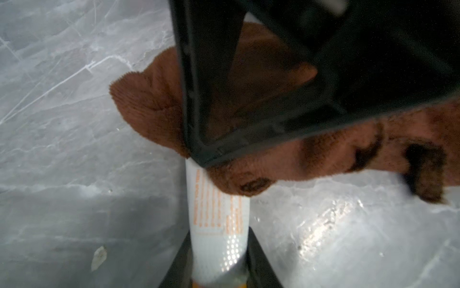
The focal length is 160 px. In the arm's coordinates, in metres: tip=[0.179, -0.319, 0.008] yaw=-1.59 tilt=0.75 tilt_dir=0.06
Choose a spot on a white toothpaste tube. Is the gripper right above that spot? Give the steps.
White toothpaste tube: pixel (218, 210)
Where the gripper would land: (224, 235)
Error right in the image ≈ -0.001 m
Error up in the image ≈ 0.014 m
Image right, in the arm's axes = (cos(yaw), sin(yaw)) = (cos(-1.59), sin(-1.59)) = (-0.019, -1.000)
Image up, in the arm's axes = (-sin(yaw), cos(yaw)) = (1.000, -0.019)
Move = error right × image right + error up × image up = -0.001 × (-0.019, -1.000) + 0.014 × (1.000, -0.019) = (0.014, 0.001) m
New position = tip + move = (0.179, -0.319) + (0.014, 0.001) = (0.193, -0.318) m
Distance to move = √(0.014² + 0.001²) = 0.014 m
Lined up (within 0.02 m)? 0.014 < 0.02, so yes
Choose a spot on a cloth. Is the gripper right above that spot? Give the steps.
Cloth: pixel (408, 143)
Where the gripper would land: (224, 235)
Error right in the image ≈ 0.110 m
Error up in the image ≈ 0.048 m
Image right, in the arm's axes = (cos(yaw), sin(yaw)) = (cos(-1.59), sin(-1.59)) = (-0.019, -1.000)
Image up, in the arm's axes = (-sin(yaw), cos(yaw)) = (1.000, -0.019)
Move = error right × image right + error up × image up = 0.110 × (-0.019, -1.000) + 0.048 × (1.000, -0.019) = (0.046, -0.111) m
New position = tip + move = (0.179, -0.319) + (0.046, -0.111) = (0.225, -0.430) m
Distance to move = √(0.046² + (-0.111)²) = 0.120 m
Lined up (within 0.02 m)? 0.120 ≥ 0.02, so no
